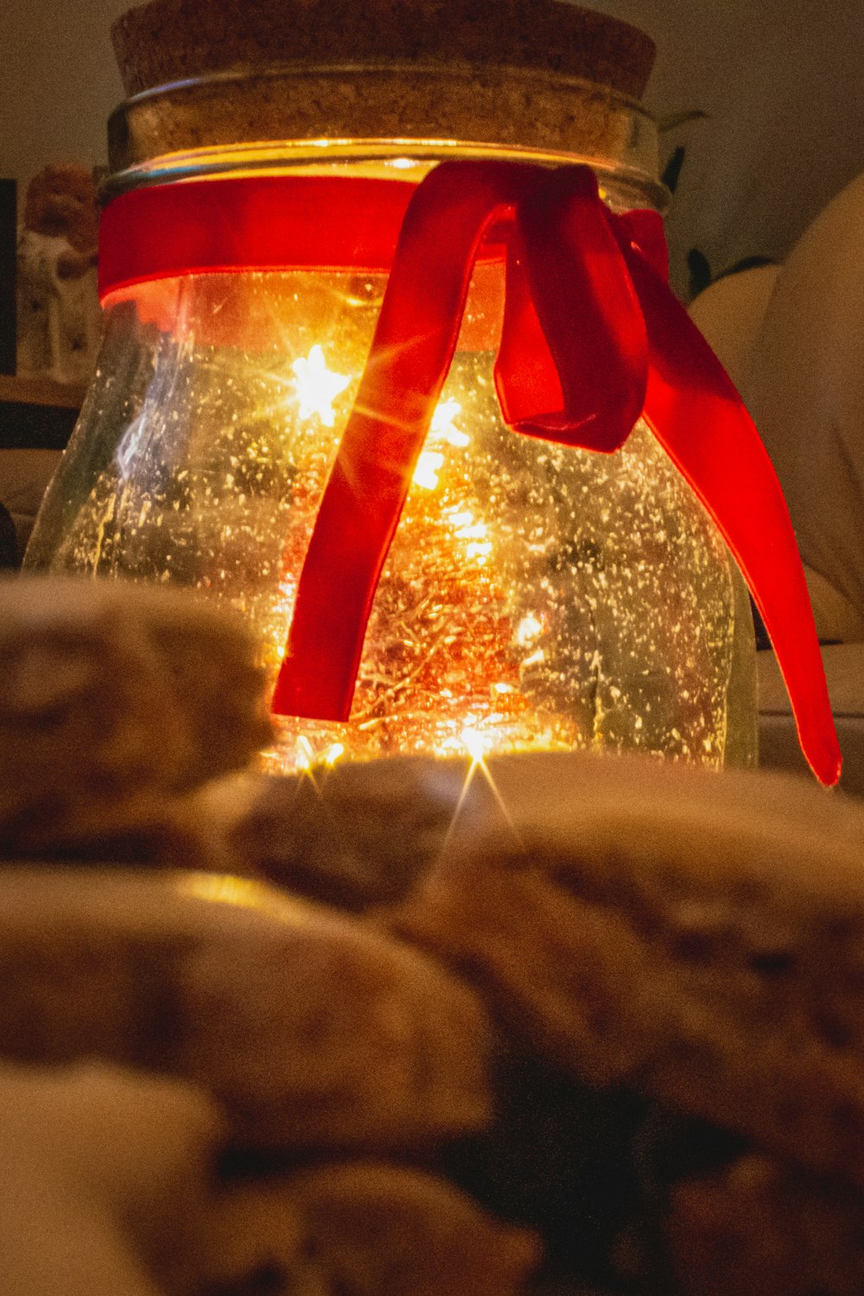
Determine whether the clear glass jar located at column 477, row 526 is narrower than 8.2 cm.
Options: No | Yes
No
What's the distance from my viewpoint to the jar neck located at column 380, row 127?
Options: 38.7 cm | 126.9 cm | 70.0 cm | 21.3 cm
38.7 cm
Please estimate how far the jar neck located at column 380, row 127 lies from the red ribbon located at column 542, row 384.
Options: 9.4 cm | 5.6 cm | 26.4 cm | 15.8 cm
5.6 cm
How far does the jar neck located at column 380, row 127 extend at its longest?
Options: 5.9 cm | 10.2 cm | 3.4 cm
10.2 cm
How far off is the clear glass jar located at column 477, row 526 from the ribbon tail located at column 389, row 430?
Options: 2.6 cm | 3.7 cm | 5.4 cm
3.7 cm
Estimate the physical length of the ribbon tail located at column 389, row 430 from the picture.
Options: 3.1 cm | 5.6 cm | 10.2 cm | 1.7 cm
10.2 cm
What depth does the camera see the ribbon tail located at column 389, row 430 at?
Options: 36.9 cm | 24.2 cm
36.9 cm
